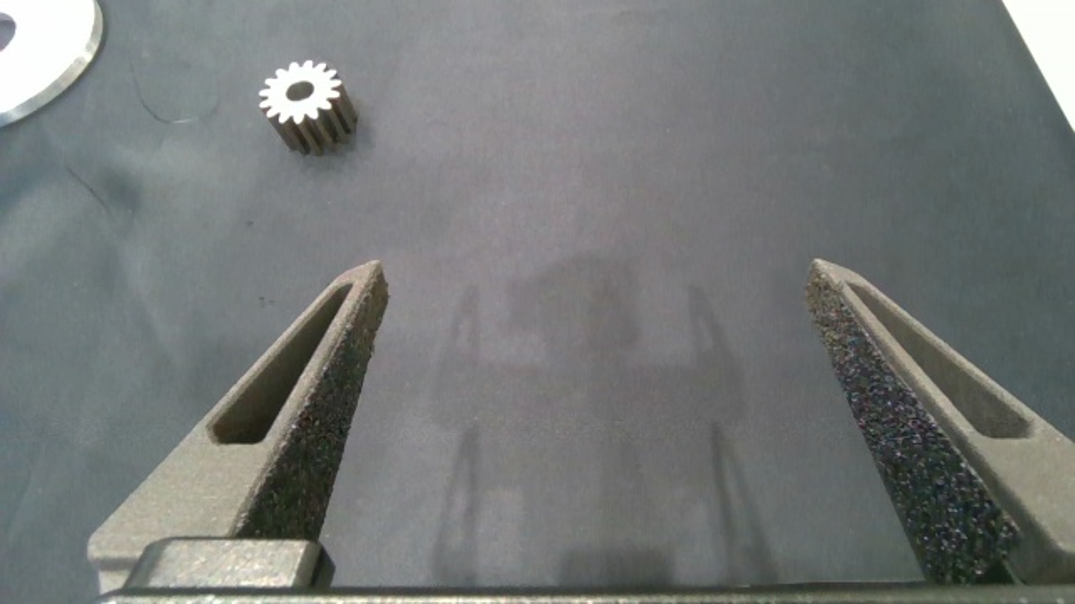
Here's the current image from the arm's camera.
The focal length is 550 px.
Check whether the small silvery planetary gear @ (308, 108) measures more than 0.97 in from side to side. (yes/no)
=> yes
